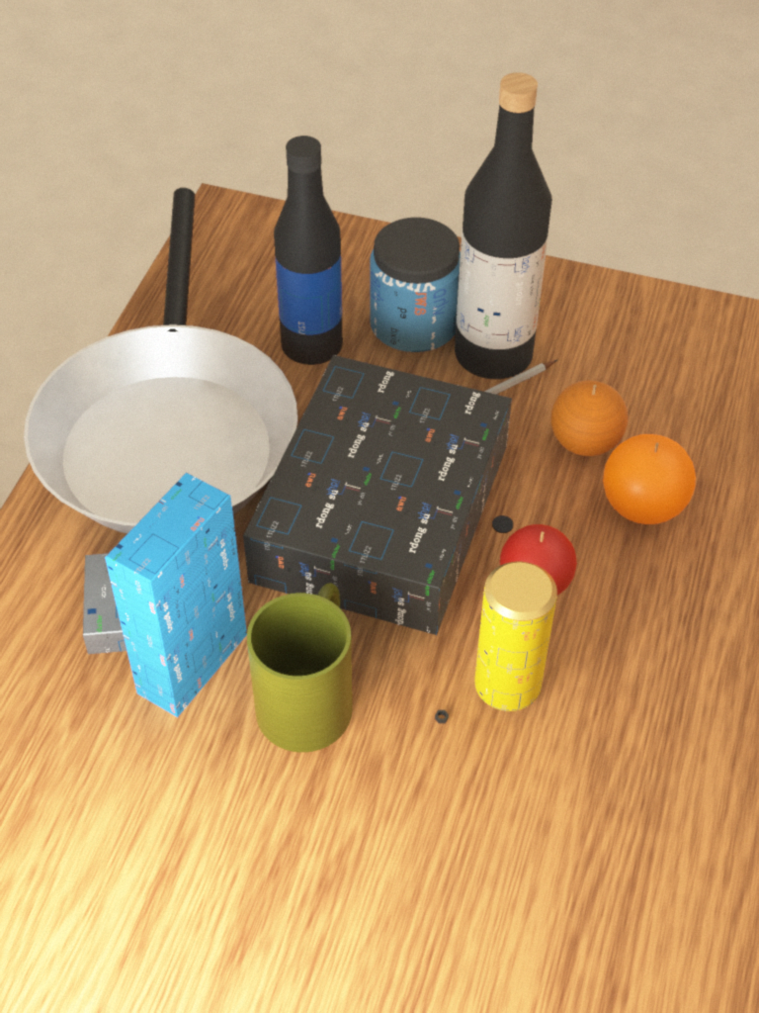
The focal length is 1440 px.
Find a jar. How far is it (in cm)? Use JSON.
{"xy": [414, 284], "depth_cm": 132.4}
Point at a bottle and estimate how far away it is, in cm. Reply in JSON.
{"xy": [503, 243], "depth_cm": 124.2}
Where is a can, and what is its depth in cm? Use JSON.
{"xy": [514, 635], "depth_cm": 105.4}
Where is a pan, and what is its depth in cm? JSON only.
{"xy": [159, 410], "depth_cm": 133.8}
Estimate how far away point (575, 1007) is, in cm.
99.3
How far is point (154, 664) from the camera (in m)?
1.089
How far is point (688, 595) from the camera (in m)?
1.213
